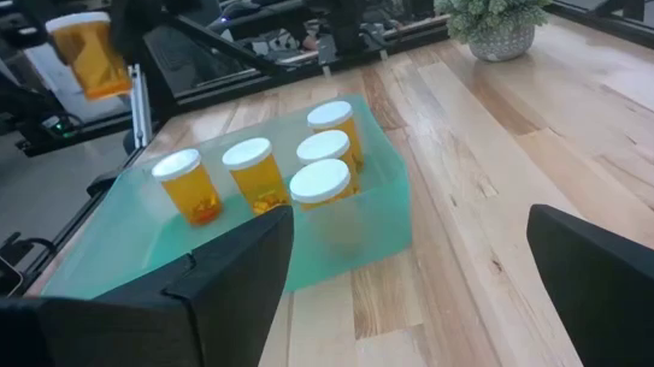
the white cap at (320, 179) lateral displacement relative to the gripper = Left: 2 in
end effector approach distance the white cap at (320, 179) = 6 in
